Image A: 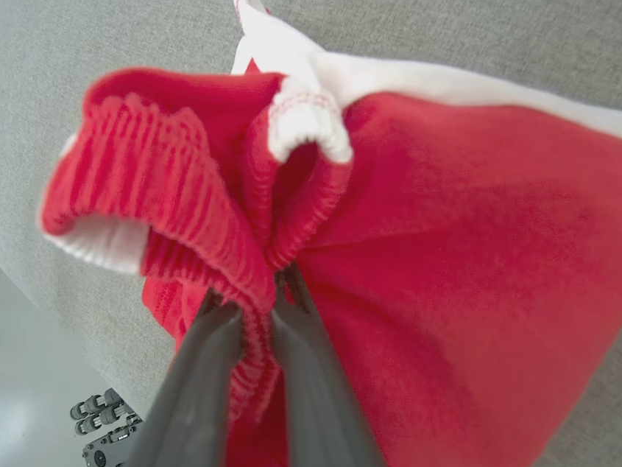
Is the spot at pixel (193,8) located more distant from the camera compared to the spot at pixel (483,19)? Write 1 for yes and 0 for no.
1

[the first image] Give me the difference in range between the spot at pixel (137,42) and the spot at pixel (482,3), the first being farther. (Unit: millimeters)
63

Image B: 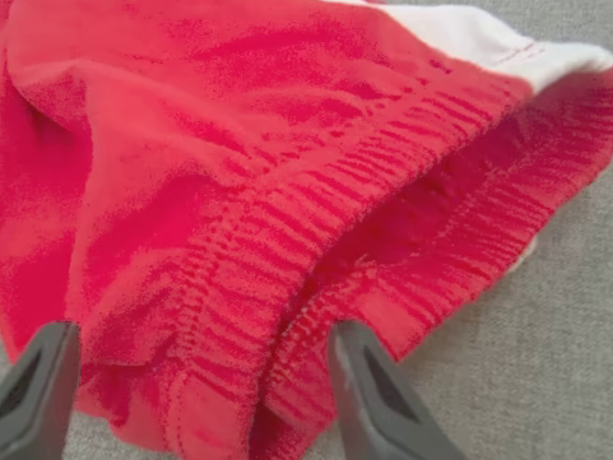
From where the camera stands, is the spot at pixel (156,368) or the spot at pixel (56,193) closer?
spot at pixel (156,368)

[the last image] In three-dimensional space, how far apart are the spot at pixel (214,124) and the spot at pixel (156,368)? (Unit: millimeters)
48

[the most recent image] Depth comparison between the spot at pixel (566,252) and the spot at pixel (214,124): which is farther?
spot at pixel (566,252)

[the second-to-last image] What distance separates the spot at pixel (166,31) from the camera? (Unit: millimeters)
191

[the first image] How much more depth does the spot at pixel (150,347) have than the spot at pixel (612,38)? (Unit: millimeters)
83

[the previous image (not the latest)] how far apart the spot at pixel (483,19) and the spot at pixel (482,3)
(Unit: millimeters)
6

